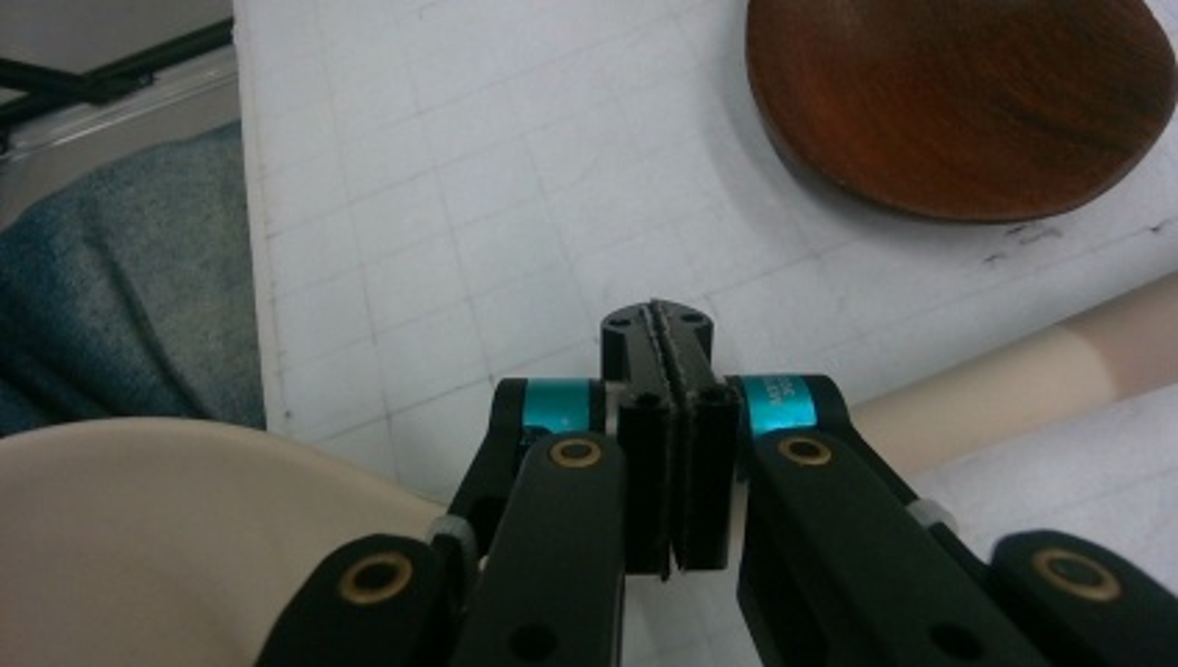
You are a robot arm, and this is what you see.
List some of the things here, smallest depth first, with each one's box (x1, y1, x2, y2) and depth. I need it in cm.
wooden rolling pin: [853, 272, 1178, 475], 10.1 cm
beige bowl: [0, 420, 442, 667], 11.2 cm
brown wooden bowl: [747, 0, 1178, 222], 12.3 cm

